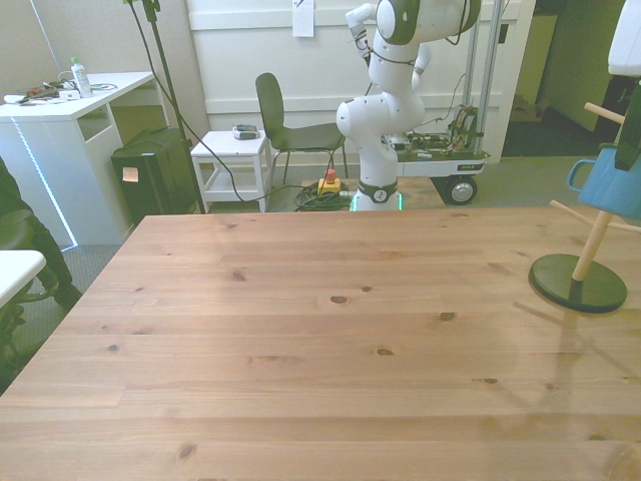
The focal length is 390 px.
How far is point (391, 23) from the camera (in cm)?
75.8
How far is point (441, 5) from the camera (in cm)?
74.6
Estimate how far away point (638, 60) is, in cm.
37.3
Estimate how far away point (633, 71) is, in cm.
38.1
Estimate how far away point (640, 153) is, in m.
0.462
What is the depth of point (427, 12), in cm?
74.5
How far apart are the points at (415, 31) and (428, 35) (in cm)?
3.8
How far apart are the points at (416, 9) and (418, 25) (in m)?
0.030
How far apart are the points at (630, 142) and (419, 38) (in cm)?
46.9
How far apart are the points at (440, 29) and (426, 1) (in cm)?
6.6
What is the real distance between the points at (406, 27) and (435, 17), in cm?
6.0
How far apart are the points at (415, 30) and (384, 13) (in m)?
0.068
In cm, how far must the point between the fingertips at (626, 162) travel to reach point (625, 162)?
0.9
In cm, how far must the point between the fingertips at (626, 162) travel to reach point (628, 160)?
1.1
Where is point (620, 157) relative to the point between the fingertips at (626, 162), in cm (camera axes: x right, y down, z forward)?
-1.0, -0.5, -0.4
